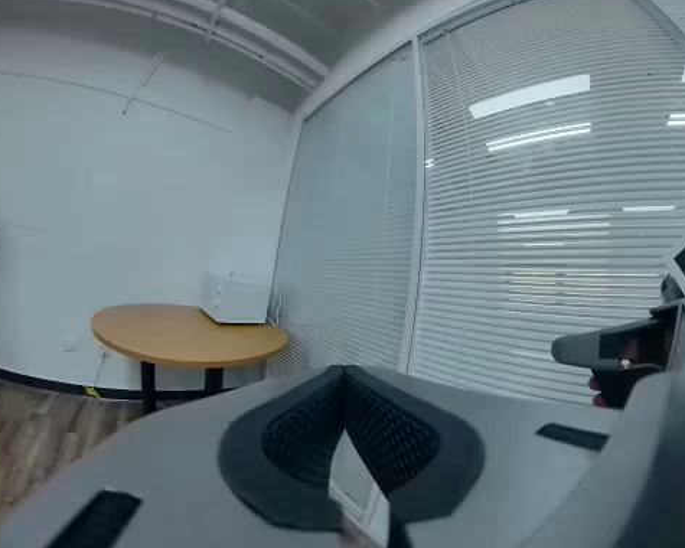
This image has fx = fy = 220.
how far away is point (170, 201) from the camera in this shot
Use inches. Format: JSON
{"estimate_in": 45.9}
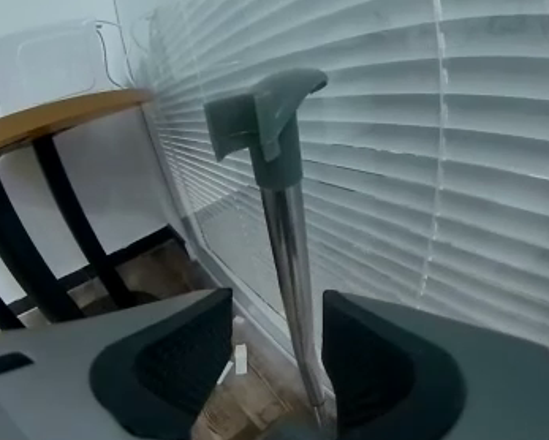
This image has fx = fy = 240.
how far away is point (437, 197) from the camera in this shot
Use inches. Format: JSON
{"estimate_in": 6.3}
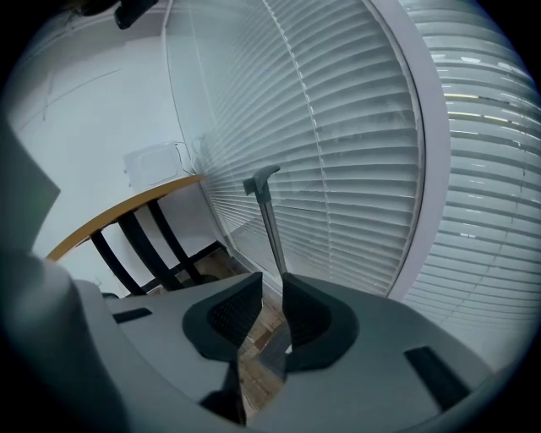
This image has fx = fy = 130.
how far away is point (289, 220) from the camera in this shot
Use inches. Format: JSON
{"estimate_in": 14.0}
